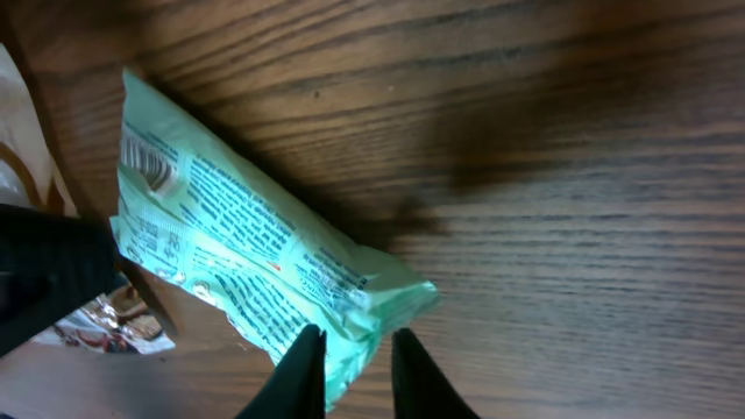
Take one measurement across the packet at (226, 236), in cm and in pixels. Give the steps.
Physical size ≈ 11.0 cm
Endpoints: (120, 160), (378, 345)
Apparent size = sqrt((378 - 120)^2 + (345 - 160)^2) = 317 px
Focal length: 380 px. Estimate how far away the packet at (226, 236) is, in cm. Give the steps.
Distance = focal length * physical size / apparent size = 380 * 11.0 / 317 = 13.2 cm
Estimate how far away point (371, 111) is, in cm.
11.0
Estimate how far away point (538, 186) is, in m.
0.102
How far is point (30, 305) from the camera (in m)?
0.095
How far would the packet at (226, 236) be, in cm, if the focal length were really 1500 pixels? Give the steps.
Distance = focal length * physical size / apparent size = 1500 * 11.0 / 317 = 52.1 cm
